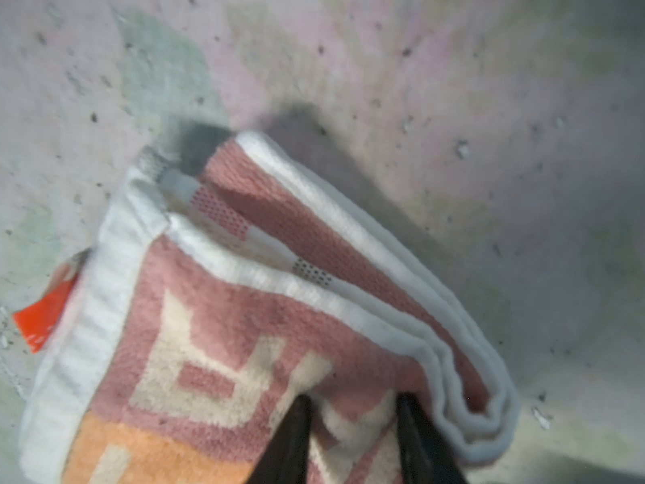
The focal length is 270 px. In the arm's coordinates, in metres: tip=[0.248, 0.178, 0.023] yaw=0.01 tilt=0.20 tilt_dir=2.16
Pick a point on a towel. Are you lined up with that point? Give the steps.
Towel: at (248, 296)
Going straight down, the gripper lands at: (348, 406)
Offset right in the picture ≈ -0.028 m
Offset up in the picture ≈ 0.043 m
Picture right, in the arm's axes = (cos(yaw), sin(yaw)) = (cos(0.01), sin(0.01)) = (1.000, 0.010)
Picture up, in the arm's axes = (-sin(yaw), cos(yaw)) = (-0.010, 1.000)
Move = offset right × picture right + offset up × picture up = -0.028 × (1.000, 0.010) + 0.043 × (-0.010, 1.000) = (-0.028, 0.043) m
New position = tip + move = (0.248, 0.178) + (-0.028, 0.043) = (0.220, 0.221) m
Length of the move = √((-0.028)² + 0.043²) = 0.051 m
Lined up (within 0.02 m)? 0.051 ≥ 0.02, so no
